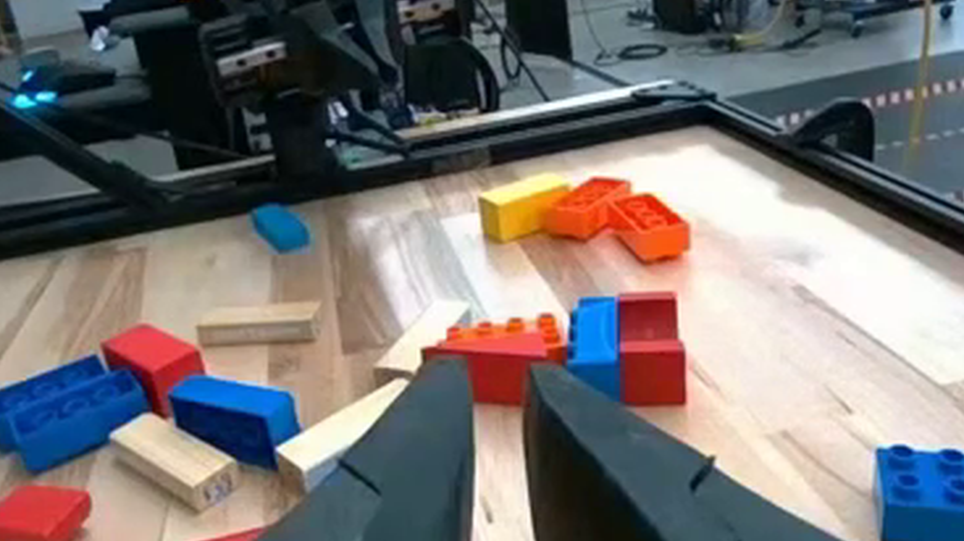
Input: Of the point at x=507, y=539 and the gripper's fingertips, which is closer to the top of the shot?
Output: the gripper's fingertips
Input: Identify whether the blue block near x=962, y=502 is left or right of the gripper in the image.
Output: right
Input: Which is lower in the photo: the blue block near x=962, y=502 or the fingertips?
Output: the blue block near x=962, y=502
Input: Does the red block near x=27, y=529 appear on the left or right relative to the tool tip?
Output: left
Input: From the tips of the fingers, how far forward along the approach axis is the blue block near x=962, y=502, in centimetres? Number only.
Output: 14.7
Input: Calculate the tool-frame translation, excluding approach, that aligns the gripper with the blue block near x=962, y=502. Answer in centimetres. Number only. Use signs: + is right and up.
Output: 17.5, -12.9
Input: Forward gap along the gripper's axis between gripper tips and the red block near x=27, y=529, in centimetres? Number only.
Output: 19.4
